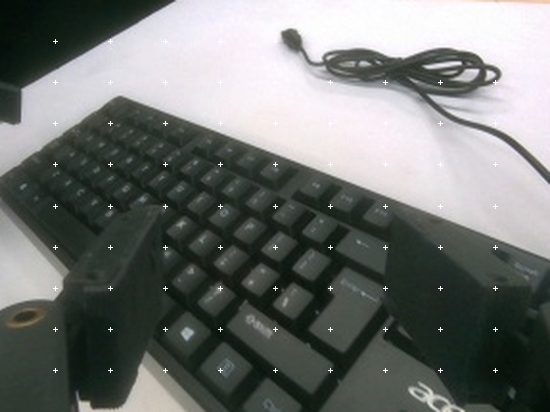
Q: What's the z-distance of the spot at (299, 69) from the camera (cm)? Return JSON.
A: {"answer_cm": 35.4}
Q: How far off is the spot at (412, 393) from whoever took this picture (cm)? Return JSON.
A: {"answer_cm": 14.3}
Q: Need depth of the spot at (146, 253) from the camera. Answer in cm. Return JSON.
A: {"answer_cm": 8.3}
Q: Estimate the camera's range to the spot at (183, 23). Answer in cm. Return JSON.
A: {"answer_cm": 48.8}
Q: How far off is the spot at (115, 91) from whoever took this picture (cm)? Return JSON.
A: {"answer_cm": 39.3}
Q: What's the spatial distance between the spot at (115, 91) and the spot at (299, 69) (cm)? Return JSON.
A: {"answer_cm": 18.0}
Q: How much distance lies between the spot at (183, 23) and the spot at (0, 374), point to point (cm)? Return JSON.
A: {"answer_cm": 50.4}
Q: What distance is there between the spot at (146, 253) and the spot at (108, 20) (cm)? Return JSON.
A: {"answer_cm": 59.3}
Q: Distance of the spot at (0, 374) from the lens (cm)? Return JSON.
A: {"answer_cm": 5.1}
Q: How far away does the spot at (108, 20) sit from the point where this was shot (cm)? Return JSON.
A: {"answer_cm": 56.6}
